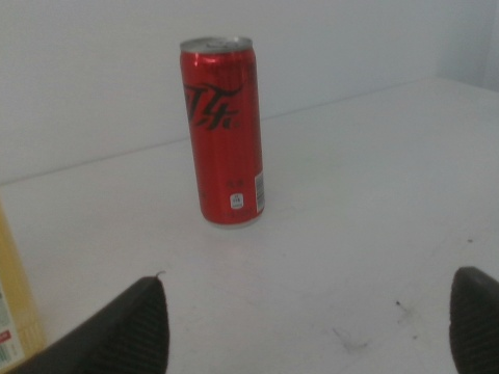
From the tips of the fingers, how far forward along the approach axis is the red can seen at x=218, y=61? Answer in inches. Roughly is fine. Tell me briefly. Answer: Around 9 inches forward.
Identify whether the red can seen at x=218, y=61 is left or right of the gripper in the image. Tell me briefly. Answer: That's left.
